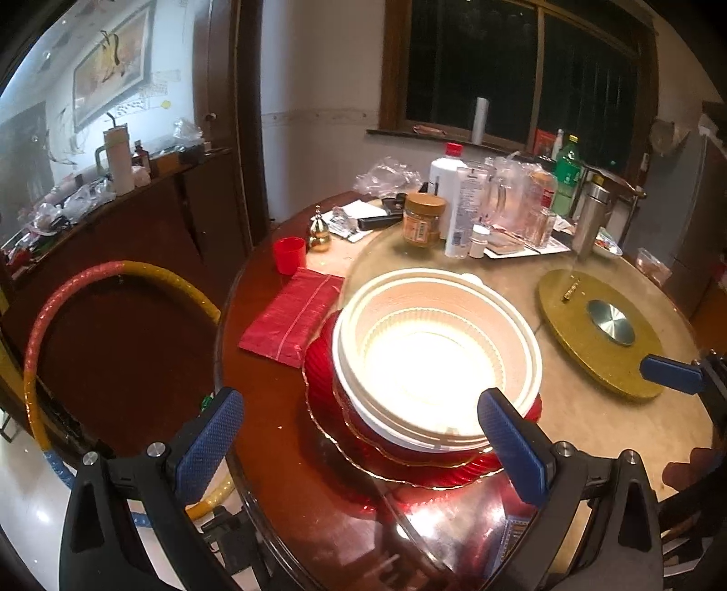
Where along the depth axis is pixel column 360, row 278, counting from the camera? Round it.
Looking through the camera, pixel column 360, row 278 is about 17 in away.
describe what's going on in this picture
a gripper is reaching towards a stack of pale bowls sitting on shiny plates on a round wooden table. the back of the table is cluttered with bottles, jars and plastic bags, and there's a hoop leaning on the left. a cabinet with more clutter stands along the left wall.
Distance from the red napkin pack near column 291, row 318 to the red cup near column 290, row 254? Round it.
As the crow flies, the red cup near column 290, row 254 to the red napkin pack near column 291, row 318 is 5 in.
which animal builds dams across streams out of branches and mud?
beavers build dams out of branches and mud.
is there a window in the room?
yes, there's a dark window with a wooden frame at the back of the room.
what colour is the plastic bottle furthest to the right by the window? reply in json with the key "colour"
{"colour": "green"}
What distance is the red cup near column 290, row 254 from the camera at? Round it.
Along the camera's viewing axis, the red cup near column 290, row 254 is 17 in out.
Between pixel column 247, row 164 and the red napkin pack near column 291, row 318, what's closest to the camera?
Comparing pixel column 247, row 164 and the red napkin pack near column 291, row 318, the smaller distance from the camera belongs to the red napkin pack near column 291, row 318.
